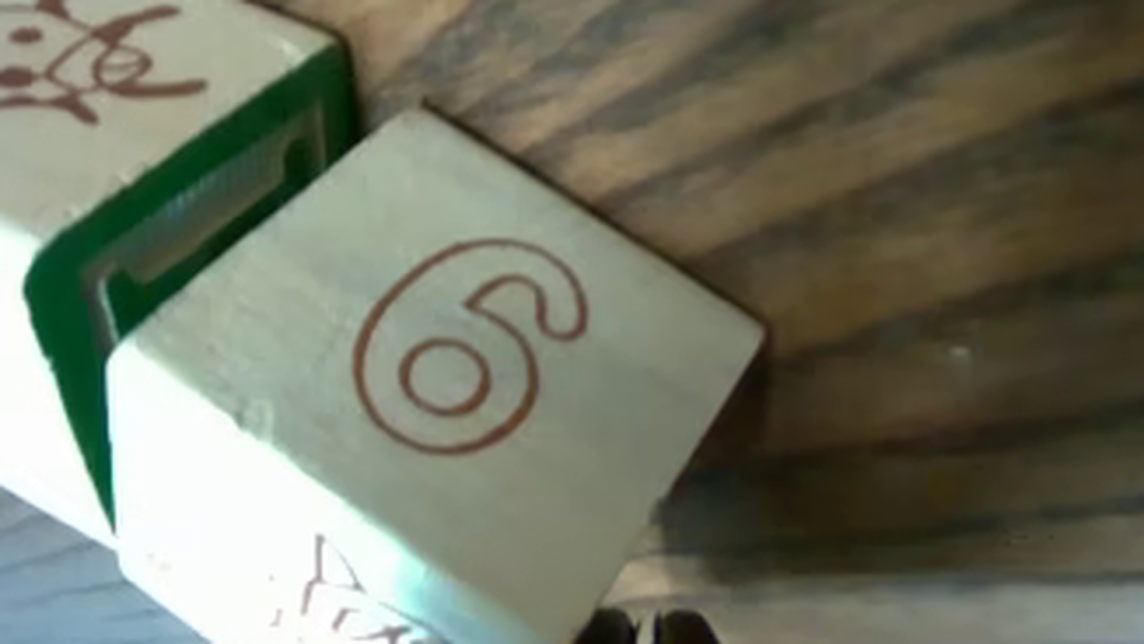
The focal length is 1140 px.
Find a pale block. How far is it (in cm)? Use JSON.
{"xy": [418, 397], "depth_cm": 6.9}
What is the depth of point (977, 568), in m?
0.085
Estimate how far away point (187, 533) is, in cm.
7.5
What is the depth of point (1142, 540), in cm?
7.6
